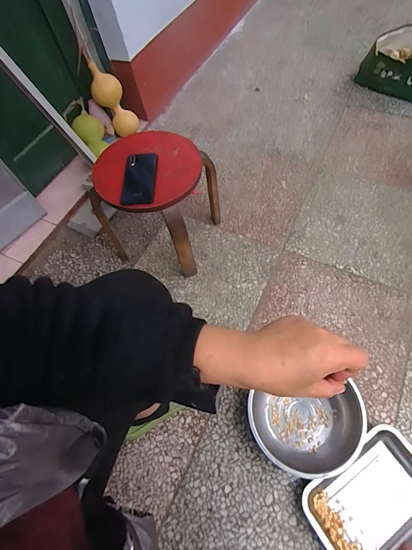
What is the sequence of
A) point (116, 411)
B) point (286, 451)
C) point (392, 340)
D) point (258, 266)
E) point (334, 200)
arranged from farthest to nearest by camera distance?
point (334, 200)
point (258, 266)
point (392, 340)
point (286, 451)
point (116, 411)

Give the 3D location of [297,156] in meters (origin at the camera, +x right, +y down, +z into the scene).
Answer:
(0.361, -0.463, 1.199)

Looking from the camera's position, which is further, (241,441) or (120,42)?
(120,42)

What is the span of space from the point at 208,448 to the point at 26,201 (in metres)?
0.88

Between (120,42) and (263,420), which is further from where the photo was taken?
(120,42)

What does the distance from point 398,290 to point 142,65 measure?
1.21 metres

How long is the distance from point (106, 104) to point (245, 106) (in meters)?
0.62

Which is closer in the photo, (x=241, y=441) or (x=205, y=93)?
(x=241, y=441)

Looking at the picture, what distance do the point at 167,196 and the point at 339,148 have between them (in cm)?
84.3

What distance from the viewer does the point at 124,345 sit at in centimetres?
29.9

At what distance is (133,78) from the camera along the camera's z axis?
120.0 centimetres

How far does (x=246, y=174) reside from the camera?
3.815ft

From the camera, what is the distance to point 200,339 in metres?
0.30

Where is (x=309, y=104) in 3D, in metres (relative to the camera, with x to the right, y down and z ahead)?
(0.465, -0.761, 1.365)

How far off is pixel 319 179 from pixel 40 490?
115.9cm

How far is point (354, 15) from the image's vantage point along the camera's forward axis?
70.79 inches

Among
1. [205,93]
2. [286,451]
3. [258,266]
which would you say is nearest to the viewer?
[286,451]

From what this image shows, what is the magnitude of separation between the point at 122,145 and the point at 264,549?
3.136ft

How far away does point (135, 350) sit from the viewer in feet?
0.97

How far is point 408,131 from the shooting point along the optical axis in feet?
3.97

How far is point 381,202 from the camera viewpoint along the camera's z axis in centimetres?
103.4

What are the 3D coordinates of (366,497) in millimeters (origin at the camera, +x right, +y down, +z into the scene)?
(342, 471, 658)

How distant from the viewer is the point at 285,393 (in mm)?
295
